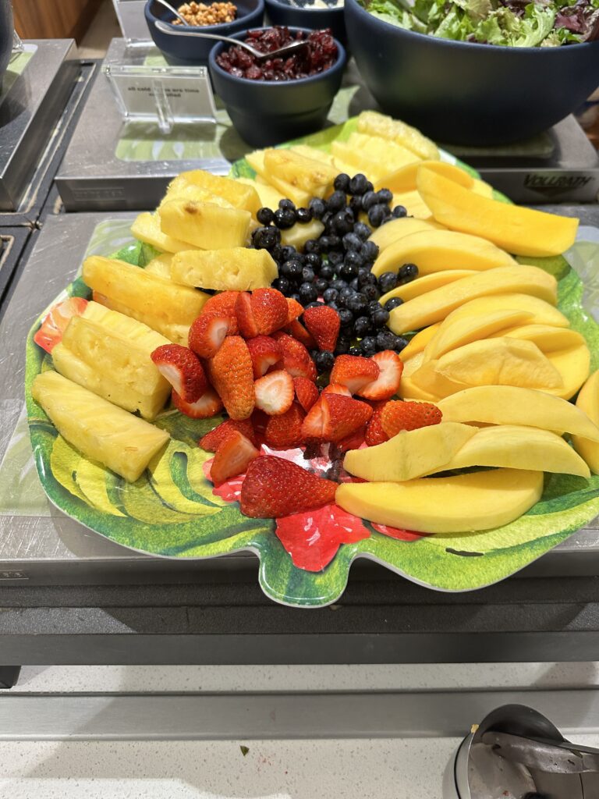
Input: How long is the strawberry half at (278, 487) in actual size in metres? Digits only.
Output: 0.049
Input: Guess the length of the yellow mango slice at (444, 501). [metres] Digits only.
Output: 0.104
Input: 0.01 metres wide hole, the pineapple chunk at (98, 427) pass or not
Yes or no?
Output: no
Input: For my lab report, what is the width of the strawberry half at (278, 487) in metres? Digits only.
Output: 0.029
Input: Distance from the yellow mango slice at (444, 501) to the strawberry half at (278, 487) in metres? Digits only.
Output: 0.086
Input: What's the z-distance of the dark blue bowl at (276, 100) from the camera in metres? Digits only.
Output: 0.537
